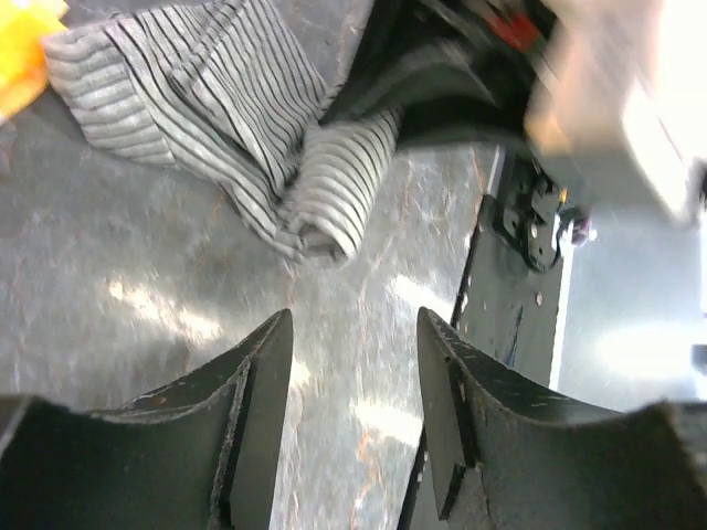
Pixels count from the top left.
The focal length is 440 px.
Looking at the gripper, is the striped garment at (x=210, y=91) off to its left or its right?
left
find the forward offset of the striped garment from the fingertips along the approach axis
97 mm
